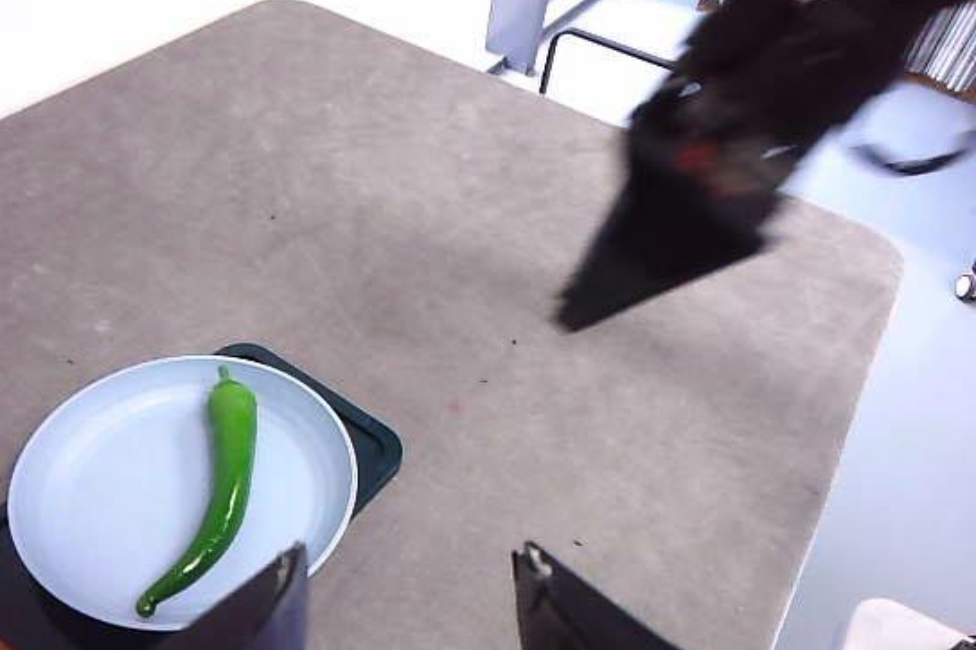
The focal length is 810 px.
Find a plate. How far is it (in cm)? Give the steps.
Position in the image: (110, 485)
Edges: (18, 554), (339, 421)
Size in pixels = √((339 − 18)² + (554 − 421)²) = 347 px
Actual size ≈ 20.4 cm
Depth = focal length × actual size / size in pixels = 810 × 20.4 / 347 = 47.6 cm
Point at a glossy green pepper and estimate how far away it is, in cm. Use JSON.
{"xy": [230, 401], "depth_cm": 54.0}
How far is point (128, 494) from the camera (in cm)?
50.9
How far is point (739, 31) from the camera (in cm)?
29.5
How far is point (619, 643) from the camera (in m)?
0.095
